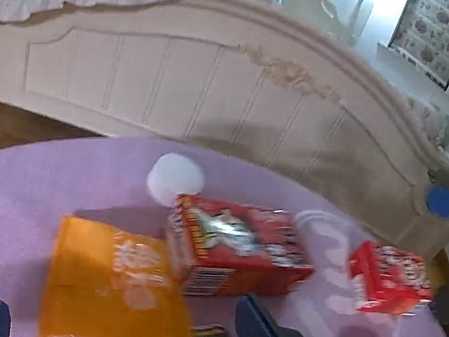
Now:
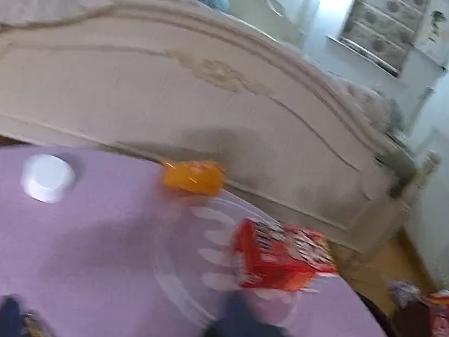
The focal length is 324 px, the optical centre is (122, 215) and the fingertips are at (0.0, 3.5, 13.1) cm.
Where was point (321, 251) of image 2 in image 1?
[422, 277]
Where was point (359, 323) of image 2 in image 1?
out of view
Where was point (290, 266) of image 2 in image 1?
[403, 292]
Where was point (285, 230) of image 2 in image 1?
[398, 255]
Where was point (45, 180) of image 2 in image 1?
[173, 181]
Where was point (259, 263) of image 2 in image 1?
[381, 289]
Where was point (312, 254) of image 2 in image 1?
[417, 280]
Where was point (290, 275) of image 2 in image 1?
[400, 301]
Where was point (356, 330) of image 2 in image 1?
out of view
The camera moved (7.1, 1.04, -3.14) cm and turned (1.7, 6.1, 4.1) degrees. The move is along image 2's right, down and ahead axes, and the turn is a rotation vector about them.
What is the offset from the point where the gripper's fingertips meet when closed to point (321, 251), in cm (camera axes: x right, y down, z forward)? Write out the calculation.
Same point in image 1: (422, 277)
Lens distortion: too large to triangulate
Depth by eye ≈ 24.3 cm
Right of the camera ≈ 17.4 cm
Down from the camera ≈ 3.2 cm
Offset = (right, down, depth) - fingertips = (17.4, 3.2, 24.3) - (0.0, 3.5, 13.1) = (17.4, -0.3, 11.2) cm
Is that point where the fingertips would close? no
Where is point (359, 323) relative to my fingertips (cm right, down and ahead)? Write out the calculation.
Same point in image 1: out of view, so can't triangulate
Depth by eye ≈ 23.7 cm
Right of the camera ≈ 23.0 cm
Down from the camera ≈ 10.5 cm
Offset = (right, down, depth) - fingertips = (23.0, 10.5, 23.7) - (0.0, 3.5, 13.1) = (23.0, 7.0, 10.6) cm
Is that point where the fingertips would close? no
